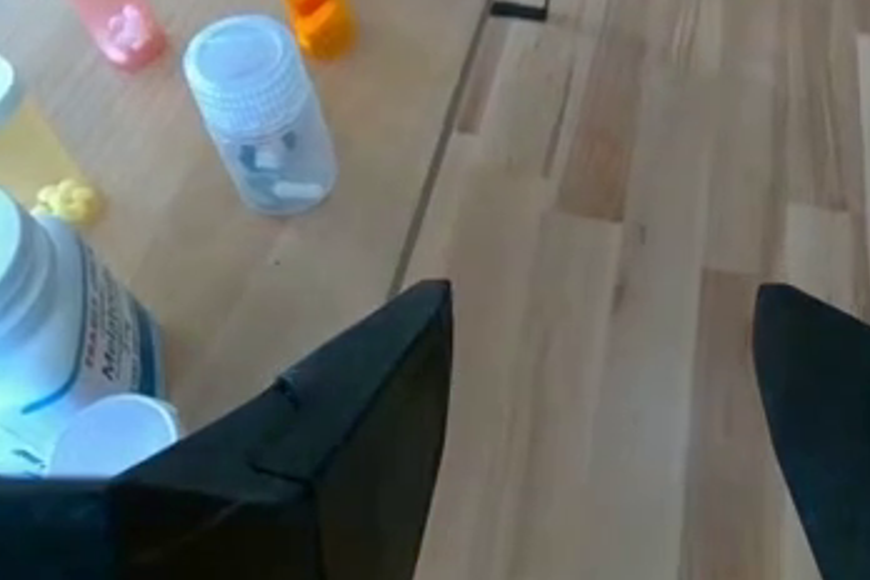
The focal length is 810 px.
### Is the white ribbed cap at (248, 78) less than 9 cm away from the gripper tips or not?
No

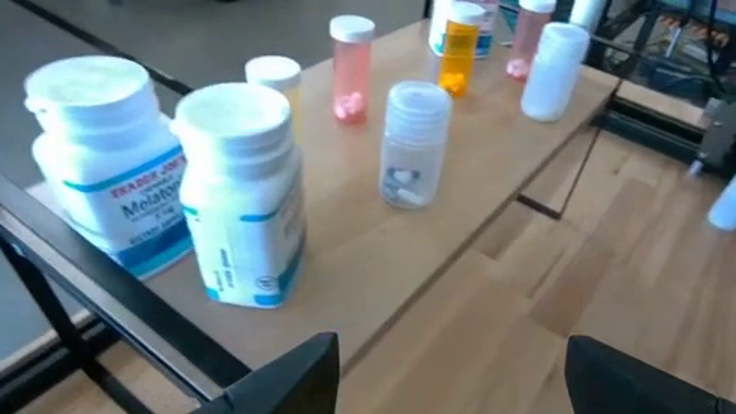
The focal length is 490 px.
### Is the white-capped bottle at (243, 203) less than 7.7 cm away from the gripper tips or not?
No

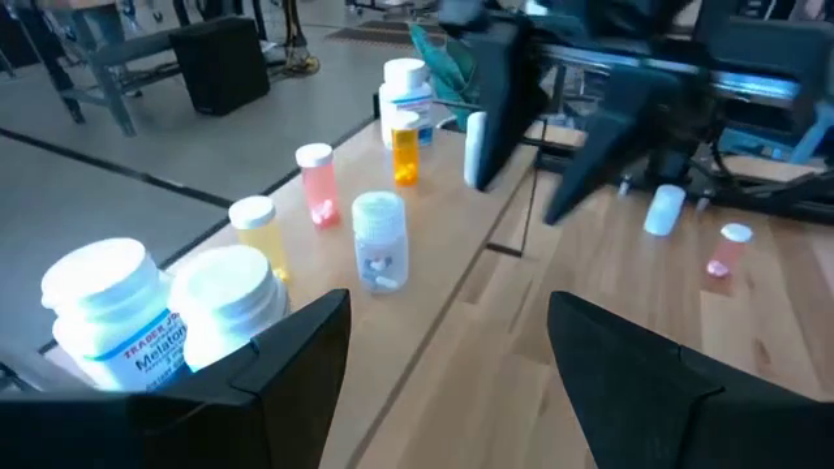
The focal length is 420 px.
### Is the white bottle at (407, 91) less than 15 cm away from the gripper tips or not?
No

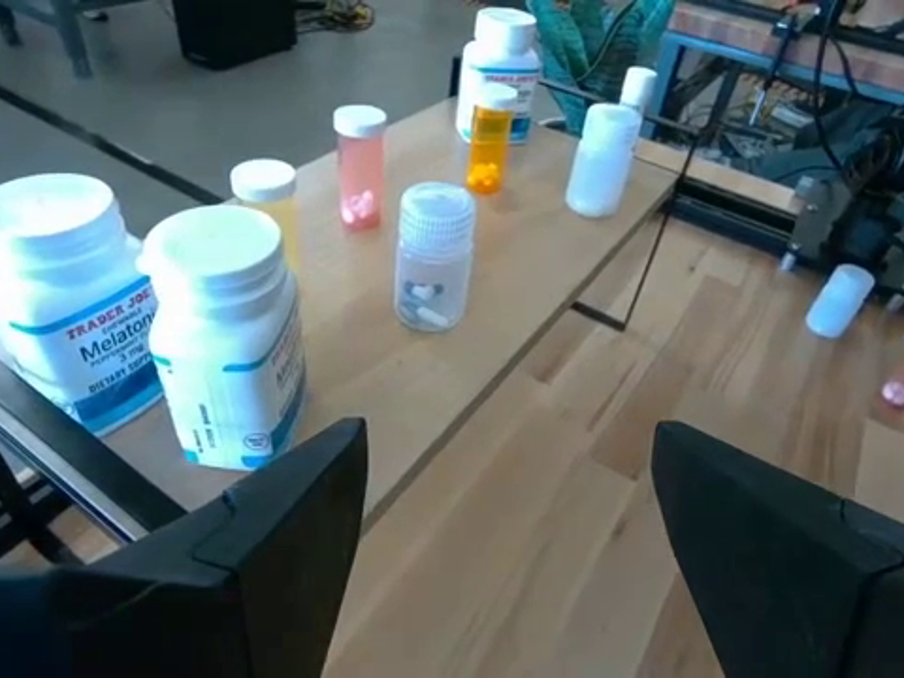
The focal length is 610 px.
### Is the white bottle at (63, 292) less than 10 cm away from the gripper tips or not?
No

